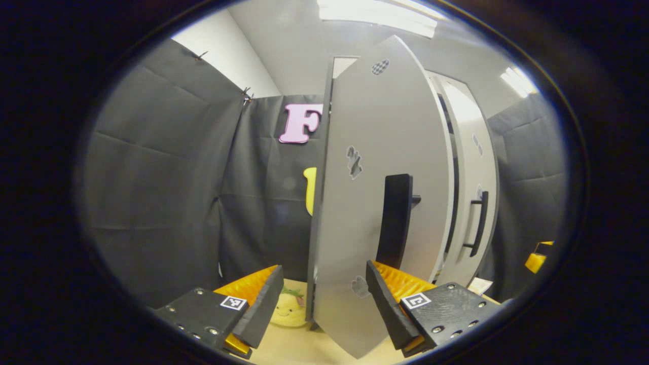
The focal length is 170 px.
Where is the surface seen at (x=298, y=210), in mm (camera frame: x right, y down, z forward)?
(-142, 163, 902)

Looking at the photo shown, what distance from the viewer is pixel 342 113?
13.53 inches

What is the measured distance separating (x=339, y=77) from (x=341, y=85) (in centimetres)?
5.5

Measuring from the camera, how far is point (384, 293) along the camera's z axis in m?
0.079

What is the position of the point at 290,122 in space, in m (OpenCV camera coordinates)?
(-0.224, -0.481, 1.010)

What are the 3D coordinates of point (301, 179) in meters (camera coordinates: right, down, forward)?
(-0.128, -0.035, 0.939)

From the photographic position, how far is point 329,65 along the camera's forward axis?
1.342 feet

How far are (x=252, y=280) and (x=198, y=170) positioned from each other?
2.963 ft

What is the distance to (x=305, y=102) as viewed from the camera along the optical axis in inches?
41.48

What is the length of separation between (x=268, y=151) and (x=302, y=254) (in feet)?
2.422

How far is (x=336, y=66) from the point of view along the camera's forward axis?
40.9 centimetres

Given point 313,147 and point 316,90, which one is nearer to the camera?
point 313,147

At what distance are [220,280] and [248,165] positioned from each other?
0.904 metres

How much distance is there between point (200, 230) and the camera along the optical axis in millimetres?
667

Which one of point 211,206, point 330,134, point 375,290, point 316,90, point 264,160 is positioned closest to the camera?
point 375,290

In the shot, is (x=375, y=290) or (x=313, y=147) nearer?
(x=375, y=290)

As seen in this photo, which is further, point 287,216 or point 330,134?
point 287,216

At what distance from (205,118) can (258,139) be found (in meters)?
0.407

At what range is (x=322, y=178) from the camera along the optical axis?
37.2cm

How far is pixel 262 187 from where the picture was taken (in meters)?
0.921

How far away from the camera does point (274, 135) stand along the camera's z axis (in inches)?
39.22

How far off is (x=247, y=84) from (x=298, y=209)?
1.465 metres

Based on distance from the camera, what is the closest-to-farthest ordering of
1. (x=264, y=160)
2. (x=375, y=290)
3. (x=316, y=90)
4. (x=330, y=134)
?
(x=375, y=290)
(x=330, y=134)
(x=264, y=160)
(x=316, y=90)
